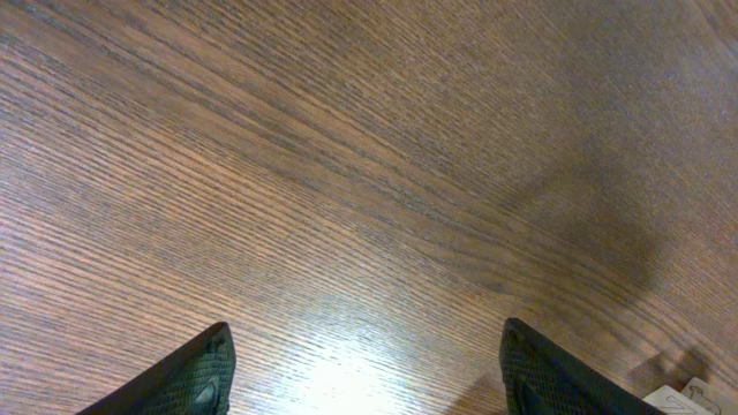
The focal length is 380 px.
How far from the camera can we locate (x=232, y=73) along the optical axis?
130mm

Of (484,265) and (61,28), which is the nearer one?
(61,28)

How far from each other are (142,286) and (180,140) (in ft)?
0.182

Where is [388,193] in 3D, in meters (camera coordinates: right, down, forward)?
(0.007, -0.006, 0.158)

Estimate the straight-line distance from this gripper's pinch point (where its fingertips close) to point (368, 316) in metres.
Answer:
0.074

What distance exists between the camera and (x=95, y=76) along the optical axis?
0.386 feet

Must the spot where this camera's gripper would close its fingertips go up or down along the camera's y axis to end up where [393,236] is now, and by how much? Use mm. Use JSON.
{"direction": "up", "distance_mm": 21}

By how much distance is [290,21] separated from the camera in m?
0.132

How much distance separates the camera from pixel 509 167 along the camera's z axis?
174 millimetres

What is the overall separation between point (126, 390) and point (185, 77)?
0.329 feet

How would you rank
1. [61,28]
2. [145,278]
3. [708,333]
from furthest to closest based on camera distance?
[708,333], [145,278], [61,28]

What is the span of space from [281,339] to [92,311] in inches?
2.72

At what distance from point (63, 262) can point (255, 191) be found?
67 millimetres

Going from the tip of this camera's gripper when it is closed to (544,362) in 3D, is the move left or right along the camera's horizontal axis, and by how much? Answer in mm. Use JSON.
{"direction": "right", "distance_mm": 35}

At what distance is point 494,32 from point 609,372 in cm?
21.5

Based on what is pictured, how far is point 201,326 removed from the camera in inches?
5.73

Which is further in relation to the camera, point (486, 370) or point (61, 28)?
point (486, 370)

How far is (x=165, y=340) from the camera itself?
0.467 ft

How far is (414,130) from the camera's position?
15.6 centimetres

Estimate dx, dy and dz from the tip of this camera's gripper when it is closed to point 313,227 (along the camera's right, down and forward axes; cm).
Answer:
(-2.2, -2.6, 5.6)

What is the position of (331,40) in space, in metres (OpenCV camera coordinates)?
(-0.014, -0.062, 0.138)

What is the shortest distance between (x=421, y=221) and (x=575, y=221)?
0.295ft

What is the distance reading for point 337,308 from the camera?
16.2cm

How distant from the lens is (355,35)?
0.140 m

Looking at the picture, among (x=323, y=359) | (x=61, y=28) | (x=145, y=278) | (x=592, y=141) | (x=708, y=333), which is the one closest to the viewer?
(x=61, y=28)

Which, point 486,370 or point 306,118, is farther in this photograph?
point 486,370

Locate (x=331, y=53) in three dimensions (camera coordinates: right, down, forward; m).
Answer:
(-0.014, -0.057, 0.139)
